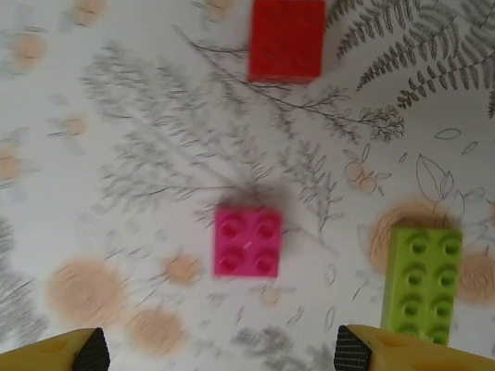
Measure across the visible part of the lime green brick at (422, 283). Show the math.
Real size: about 3.4 cm
Endpoints: (386, 280), (456, 287)
Size in the image = sqrt((456 - 386)^2 + (287 - 280)^2) = 70 px
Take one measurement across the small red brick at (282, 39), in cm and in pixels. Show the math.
Real size: about 3.1 cm
Endpoints: (249, 39), (323, 41)
Size in the image = sqrt((323 - 249)^2 + (41 - 39)^2) = 74 px
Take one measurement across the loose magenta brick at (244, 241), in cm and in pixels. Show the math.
Real size: about 3.1 cm
Endpoints: (213, 240), (280, 243)
Size in the image = sqrt((280 - 213)^2 + (243 - 240)^2) = 67 px
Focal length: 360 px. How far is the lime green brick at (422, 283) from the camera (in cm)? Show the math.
Distance = focal length * real size / size in the image = 360 * 3.4 / 70 = 17.5 cm
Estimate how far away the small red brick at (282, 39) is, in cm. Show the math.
Distance = focal length * real size / size in the image = 360 * 3.1 / 74 = 15.1 cm
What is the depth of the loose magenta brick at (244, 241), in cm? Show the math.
Distance = focal length * real size / size in the image = 360 * 3.1 / 67 = 16.7 cm
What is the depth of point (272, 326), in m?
0.194
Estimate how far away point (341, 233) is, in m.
0.186
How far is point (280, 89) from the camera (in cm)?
17.6
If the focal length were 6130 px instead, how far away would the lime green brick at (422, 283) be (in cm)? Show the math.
Distance = focal length * real size / size in the image = 6130 * 3.4 / 70 = 297.7 cm
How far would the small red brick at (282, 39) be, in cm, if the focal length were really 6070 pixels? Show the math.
Distance = focal length * real size / size in the image = 6070 * 3.1 / 74 = 254.3 cm
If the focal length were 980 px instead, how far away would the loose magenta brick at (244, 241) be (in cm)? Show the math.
Distance = focal length * real size / size in the image = 980 * 3.1 / 67 = 45.3 cm
